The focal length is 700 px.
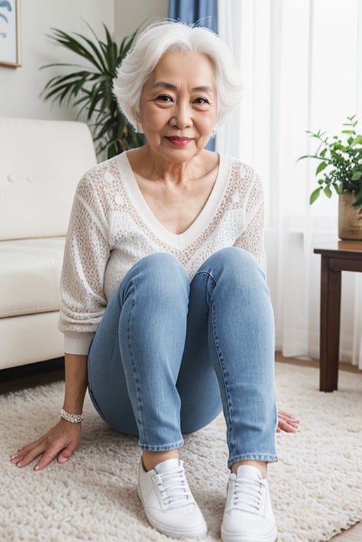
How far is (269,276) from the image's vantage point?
3.07 metres

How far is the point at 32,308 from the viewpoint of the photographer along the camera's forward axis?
2.17m

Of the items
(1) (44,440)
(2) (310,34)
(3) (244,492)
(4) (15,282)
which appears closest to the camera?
(3) (244,492)

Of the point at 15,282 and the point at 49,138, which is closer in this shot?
the point at 15,282

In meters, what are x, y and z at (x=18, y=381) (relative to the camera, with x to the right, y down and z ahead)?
(-0.56, 0.38, 2.42)

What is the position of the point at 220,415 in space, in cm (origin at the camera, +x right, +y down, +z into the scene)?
(11, 42, 203)

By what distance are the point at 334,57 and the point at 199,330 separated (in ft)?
5.79

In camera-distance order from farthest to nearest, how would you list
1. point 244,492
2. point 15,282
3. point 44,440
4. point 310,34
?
point 310,34, point 15,282, point 44,440, point 244,492

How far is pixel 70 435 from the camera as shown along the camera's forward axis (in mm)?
1576

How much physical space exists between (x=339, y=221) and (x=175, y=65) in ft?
3.78

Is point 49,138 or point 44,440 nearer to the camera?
point 44,440

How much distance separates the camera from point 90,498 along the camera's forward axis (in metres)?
1.39

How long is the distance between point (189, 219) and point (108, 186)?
0.66ft

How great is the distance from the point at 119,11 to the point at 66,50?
0.43 m

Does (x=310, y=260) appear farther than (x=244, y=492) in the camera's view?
Yes

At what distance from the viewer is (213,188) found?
5.39ft

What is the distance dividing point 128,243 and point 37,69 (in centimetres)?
219

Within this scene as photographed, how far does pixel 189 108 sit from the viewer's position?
1502 millimetres

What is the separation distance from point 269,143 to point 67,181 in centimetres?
88

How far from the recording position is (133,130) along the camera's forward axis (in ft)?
11.3

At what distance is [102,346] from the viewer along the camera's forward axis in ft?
4.70

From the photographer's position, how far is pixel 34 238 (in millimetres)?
2818

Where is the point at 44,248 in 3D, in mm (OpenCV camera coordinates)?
(-465, -76, 2385)
